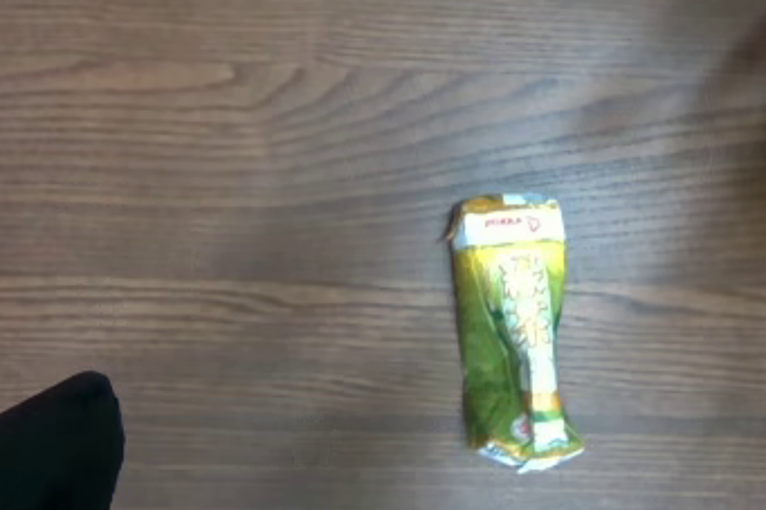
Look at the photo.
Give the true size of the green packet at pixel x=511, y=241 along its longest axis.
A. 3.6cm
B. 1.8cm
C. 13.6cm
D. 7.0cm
C
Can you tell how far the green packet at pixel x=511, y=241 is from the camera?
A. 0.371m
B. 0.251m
A
